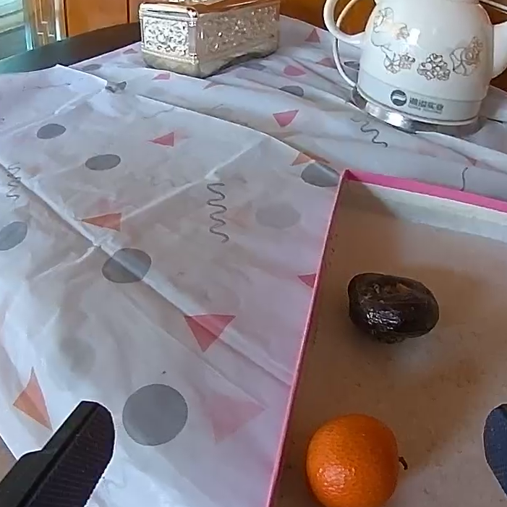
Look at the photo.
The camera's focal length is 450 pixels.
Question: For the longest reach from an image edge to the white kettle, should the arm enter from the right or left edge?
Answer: left

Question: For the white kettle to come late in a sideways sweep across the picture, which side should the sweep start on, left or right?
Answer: left

